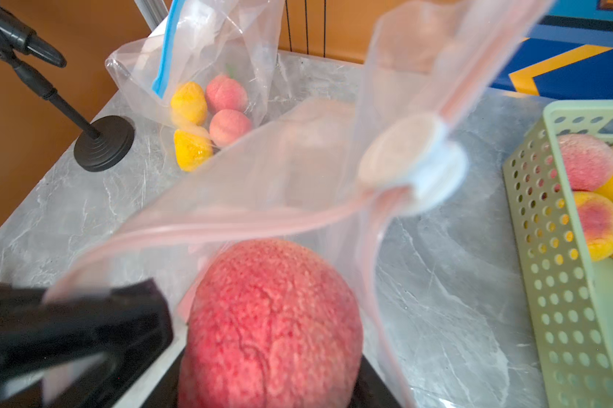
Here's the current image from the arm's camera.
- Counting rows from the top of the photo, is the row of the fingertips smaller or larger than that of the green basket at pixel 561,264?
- larger
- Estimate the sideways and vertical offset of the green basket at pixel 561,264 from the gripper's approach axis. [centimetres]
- right 25.6 cm / down 4.7 cm
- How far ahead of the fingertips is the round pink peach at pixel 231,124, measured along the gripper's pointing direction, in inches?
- 12.5 in
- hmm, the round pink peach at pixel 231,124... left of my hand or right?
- left
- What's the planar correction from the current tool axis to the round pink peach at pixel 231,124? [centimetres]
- left 6.2 cm / up 3.7 cm
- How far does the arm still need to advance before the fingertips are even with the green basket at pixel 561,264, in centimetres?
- 11.6 cm
